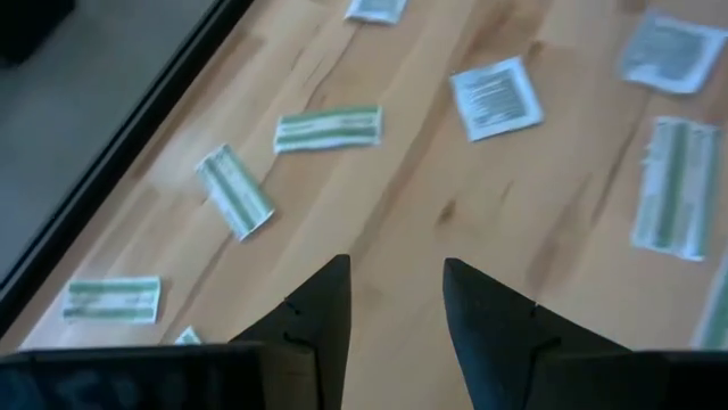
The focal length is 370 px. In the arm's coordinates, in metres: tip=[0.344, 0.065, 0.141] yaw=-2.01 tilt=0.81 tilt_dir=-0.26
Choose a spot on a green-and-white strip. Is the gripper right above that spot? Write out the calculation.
Green-and-white strip: at (236, 194)
Where the gripper would land: (424, 330)
Offset right in the image ≈ -0.143 m
Offset up in the image ≈ 0.107 m
Image right, in the arm's axes = (cos(yaw), sin(yaw)) = (cos(-2.01), sin(-2.01)) = (-0.425, -0.905)
Image up, in the arm's axes = (-sin(yaw), cos(yaw)) = (0.905, -0.425)
Move = offset right × image right + offset up × image up = -0.143 × (-0.425, -0.905) + 0.107 × (0.905, -0.425) = (0.158, 0.084) m
New position = tip + move = (0.344, 0.065) + (0.158, 0.084) = (0.502, 0.149) m
Distance to move = √(0.158² + 0.084²) = 0.179 m
Lined up (within 0.02 m)? 0.179 ≥ 0.02, so no
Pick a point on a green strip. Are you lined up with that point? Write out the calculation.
Green strip: at (666, 228)
Where the gripper would land: (424, 330)
Offset right in the image ≈ 0.145 m
Offset up in the image ≈ 0.051 m
Image right, in the arm's axes = (cos(yaw), sin(yaw)) = (cos(-2.01), sin(-2.01)) = (-0.425, -0.905)
Image up, in the arm's axes = (-sin(yaw), cos(yaw)) = (0.905, -0.425)
Move = offset right × image right + offset up × image up = 0.145 × (-0.425, -0.905) + 0.051 × (0.905, -0.425) = (-0.015, -0.153) m
New position = tip + move = (0.344, 0.065) + (-0.015, -0.153) = (0.329, -0.088) m
Distance to move = √((-0.015)² + (-0.153)²) = 0.154 m
Lined up (within 0.02 m)? 0.154 ≥ 0.02, so no
